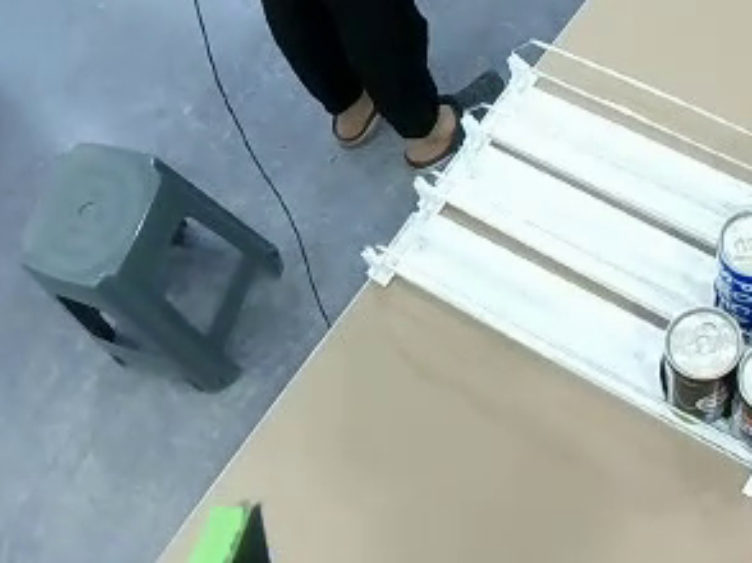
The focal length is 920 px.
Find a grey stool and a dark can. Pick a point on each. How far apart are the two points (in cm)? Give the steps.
Grey stool: pixel (116, 208), depth ≈ 147.3 cm
Dark can: pixel (702, 336), depth ≈ 59.3 cm
Offset in the image plane ≈ 81.1 cm
Depth offset = 147.3 - 59.3 = 88.0 cm
Total distance = √(offset in the image plane² + depth offset²) = √(81.1² + 88.0²) = 119.7 cm
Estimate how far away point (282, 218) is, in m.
1.913
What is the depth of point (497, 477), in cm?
69.9
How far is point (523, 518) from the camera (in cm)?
68.0
